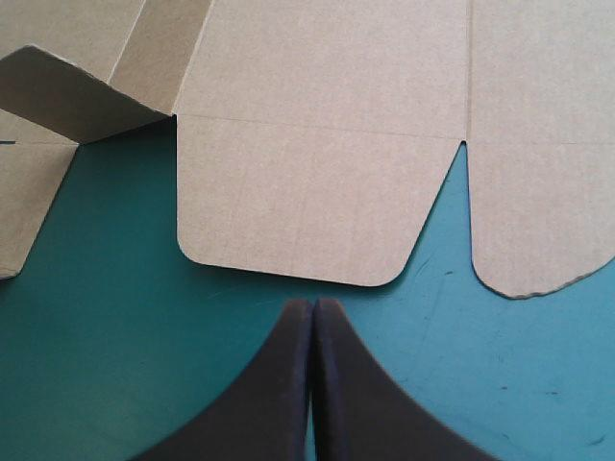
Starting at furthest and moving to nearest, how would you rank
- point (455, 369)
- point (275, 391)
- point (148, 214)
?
point (148, 214)
point (455, 369)
point (275, 391)

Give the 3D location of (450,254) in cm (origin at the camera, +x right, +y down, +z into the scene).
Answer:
(7.7, 2.4, 25.4)

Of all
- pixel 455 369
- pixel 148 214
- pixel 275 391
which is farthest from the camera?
pixel 148 214

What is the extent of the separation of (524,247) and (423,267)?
0.051 m

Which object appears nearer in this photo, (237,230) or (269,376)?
(269,376)

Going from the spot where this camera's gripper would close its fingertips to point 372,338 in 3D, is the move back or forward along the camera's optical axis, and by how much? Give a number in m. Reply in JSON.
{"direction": "forward", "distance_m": 0.118}

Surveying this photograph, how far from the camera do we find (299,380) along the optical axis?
82 mm

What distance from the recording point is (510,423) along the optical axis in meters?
0.211

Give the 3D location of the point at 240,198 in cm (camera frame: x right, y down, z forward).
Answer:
(-4.0, -0.6, 29.2)

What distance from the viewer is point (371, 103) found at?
0.309 m

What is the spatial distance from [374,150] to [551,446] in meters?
0.175

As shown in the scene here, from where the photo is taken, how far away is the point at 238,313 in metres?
0.264

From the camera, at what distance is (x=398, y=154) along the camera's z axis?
0.287 metres

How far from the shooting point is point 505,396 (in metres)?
0.217

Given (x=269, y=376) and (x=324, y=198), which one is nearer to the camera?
(x=269, y=376)

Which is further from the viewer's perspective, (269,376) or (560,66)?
(560,66)

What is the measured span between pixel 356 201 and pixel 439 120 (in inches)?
2.98

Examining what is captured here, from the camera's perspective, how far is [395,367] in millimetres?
232

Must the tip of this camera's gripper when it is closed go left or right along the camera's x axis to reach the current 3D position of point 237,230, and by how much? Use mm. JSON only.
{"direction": "left", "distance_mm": 43}

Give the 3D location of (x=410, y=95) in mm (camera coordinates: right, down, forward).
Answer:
(68, -74, 311)

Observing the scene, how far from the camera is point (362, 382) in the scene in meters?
0.081

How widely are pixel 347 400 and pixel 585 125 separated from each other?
262mm

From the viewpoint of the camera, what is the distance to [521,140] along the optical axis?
0.277m

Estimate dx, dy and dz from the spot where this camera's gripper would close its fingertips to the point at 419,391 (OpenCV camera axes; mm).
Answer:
(52, 54, 102)

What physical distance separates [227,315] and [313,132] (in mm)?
126

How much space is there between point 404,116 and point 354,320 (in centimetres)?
13.3

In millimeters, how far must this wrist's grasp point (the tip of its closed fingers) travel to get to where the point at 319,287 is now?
138
